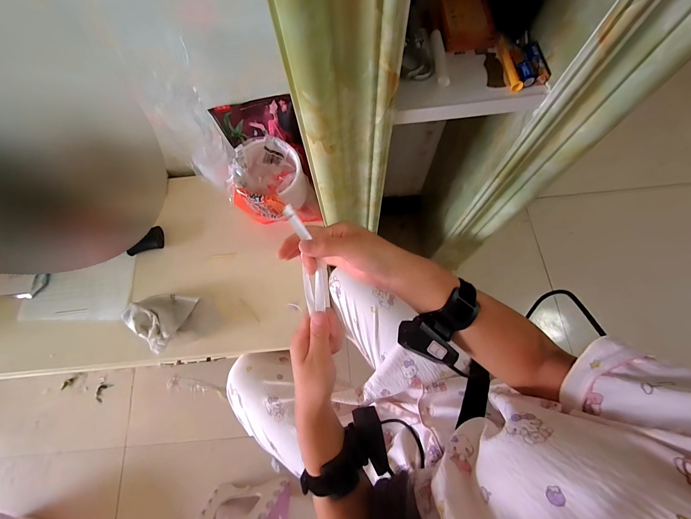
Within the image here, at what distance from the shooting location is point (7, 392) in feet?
2.680

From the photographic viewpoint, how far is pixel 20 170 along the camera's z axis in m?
0.526

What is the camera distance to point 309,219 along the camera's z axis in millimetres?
583

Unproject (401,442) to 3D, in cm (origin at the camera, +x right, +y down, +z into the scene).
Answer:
(8.7, 28.3, 45.1)

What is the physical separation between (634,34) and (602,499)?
0.342 m

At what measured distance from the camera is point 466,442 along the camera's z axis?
30.5 cm

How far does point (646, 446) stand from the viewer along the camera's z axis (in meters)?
0.184

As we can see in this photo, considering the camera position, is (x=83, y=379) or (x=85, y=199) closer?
(x=85, y=199)

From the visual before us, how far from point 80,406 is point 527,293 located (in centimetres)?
137.6

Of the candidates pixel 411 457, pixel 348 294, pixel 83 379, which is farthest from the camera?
pixel 83 379

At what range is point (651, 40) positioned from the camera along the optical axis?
0.804ft

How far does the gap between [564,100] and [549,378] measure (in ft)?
0.937

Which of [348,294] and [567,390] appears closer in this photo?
[567,390]

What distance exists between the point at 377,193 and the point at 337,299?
0.220m

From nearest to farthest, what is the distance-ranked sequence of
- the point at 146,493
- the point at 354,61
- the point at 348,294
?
the point at 354,61 → the point at 348,294 → the point at 146,493

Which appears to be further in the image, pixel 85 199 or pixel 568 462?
pixel 85 199

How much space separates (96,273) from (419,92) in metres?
0.670

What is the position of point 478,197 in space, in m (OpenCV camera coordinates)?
(0.225, -0.104, 0.494)

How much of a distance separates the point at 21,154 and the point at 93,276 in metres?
0.242

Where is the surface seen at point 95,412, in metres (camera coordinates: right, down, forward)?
(-0.684, 0.419, 0.801)

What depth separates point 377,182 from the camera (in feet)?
1.363

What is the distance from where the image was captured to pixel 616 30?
0.770 ft

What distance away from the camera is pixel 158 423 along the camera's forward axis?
78.9 centimetres
